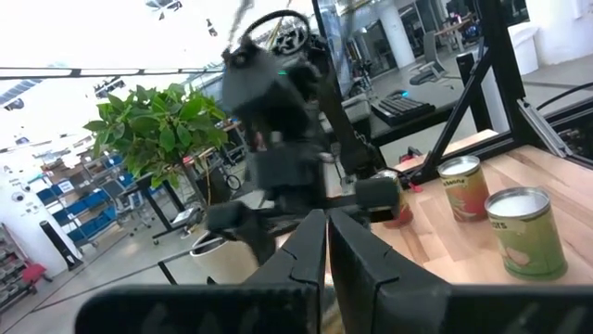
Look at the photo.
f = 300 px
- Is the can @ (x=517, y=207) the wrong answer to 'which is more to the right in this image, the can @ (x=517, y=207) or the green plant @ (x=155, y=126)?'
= no
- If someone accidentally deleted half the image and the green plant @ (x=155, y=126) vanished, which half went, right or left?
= left
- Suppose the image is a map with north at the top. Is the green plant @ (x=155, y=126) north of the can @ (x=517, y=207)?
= yes
